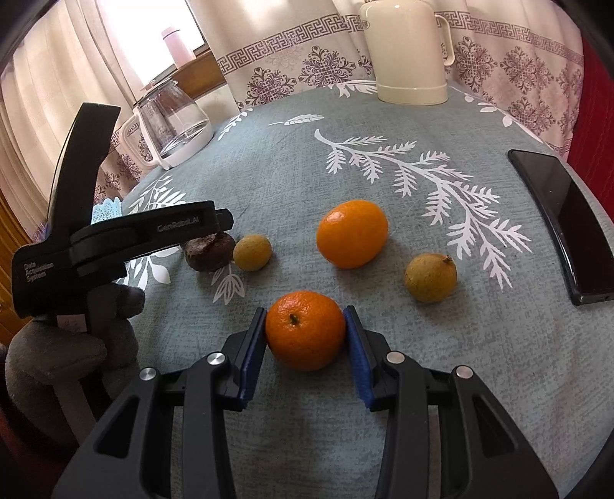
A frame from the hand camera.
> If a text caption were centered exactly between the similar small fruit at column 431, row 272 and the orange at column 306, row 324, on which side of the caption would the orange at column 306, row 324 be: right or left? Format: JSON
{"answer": "left"}
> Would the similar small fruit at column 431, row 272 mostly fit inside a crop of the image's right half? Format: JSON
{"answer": "yes"}
